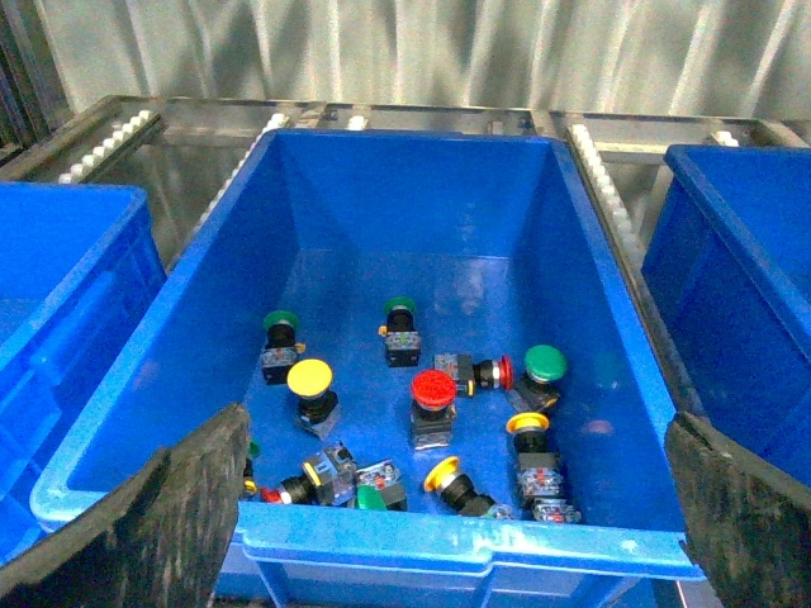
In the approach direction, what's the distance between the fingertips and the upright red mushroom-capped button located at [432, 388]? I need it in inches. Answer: 10.6 in or so.
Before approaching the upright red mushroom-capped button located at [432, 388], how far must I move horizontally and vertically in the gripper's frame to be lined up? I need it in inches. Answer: Move the gripper 0.6 in right and 8.1 in down.
